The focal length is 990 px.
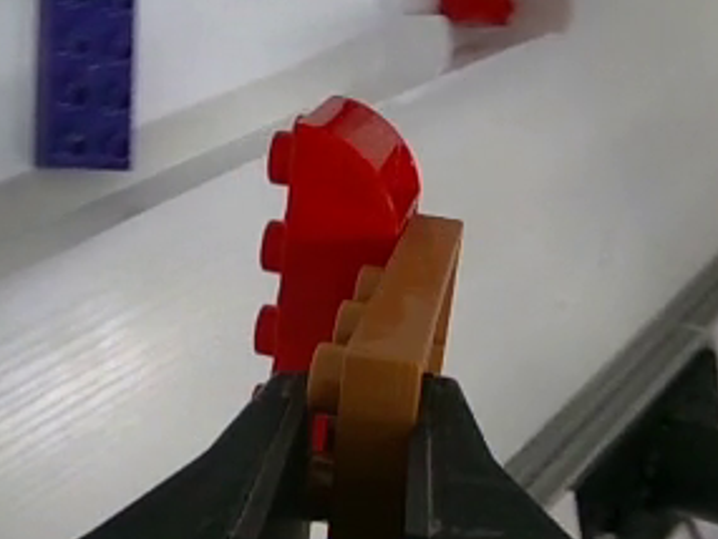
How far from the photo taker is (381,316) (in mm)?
133

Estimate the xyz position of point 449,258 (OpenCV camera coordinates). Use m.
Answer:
(0.015, -0.002, 0.160)

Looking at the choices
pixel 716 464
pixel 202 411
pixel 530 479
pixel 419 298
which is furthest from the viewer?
pixel 716 464

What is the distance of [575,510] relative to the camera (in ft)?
1.95

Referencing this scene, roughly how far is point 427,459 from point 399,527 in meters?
0.02

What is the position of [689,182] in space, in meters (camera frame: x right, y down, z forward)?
(0.228, -0.060, 0.679)

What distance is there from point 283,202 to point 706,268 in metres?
0.43

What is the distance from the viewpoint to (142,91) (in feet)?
1.15

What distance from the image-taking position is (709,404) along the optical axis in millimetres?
720

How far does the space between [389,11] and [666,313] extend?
34.7 centimetres

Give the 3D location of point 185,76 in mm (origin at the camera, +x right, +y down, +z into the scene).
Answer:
(-63, -70, 361)

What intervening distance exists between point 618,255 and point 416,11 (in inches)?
9.52

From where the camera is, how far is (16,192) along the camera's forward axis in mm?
319

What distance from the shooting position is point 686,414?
690mm

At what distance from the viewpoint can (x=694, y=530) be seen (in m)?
0.71

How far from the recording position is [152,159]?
35.5 centimetres

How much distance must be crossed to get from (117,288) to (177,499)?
267 mm

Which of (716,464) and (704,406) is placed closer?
(716,464)

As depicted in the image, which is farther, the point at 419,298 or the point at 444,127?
the point at 444,127

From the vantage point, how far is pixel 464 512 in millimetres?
91

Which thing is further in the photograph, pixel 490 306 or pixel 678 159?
pixel 678 159

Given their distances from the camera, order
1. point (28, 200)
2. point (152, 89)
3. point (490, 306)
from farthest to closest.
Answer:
point (490, 306) → point (152, 89) → point (28, 200)

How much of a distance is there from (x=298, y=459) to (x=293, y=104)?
0.977 feet
